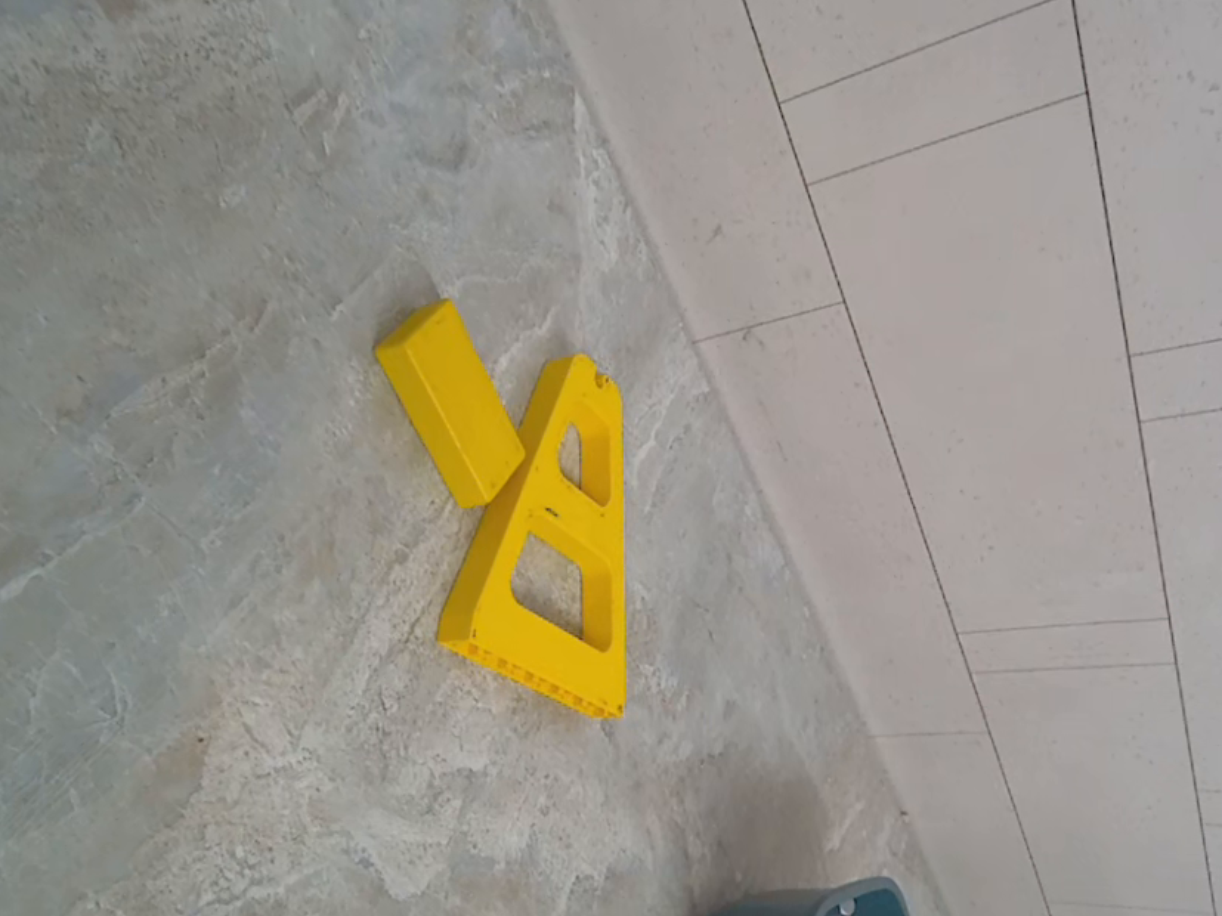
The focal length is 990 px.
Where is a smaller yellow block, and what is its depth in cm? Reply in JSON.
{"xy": [435, 365], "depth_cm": 32.0}
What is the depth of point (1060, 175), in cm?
41.8
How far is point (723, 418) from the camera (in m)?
0.521
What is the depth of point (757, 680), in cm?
53.9
